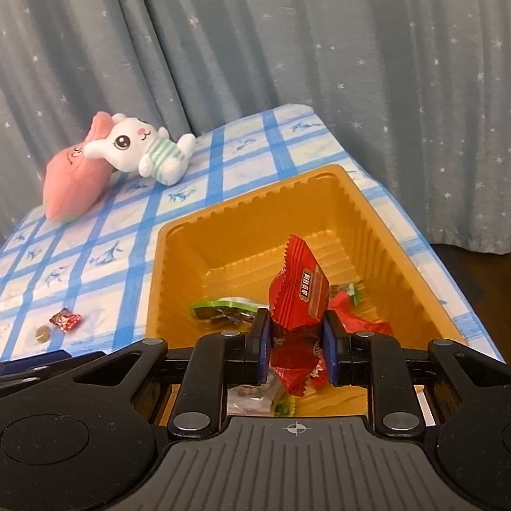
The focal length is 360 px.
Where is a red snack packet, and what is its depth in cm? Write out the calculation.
Pixel: (300, 285)
Endpoints: (271, 312), (321, 319)
Span in the image = √((321 - 271)² + (319 - 312)²) = 50 px
Physical span ≈ 1.8 cm
Depth = focal length × physical span / span in the image = 360 × 1.8 / 50 = 13.0 cm
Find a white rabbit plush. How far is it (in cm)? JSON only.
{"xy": [133, 144], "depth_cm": 55.8}
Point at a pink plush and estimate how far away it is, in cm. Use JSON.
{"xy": [75, 179], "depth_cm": 58.0}
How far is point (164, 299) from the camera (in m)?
0.30
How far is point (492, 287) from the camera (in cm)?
113.6
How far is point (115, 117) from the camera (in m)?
0.59
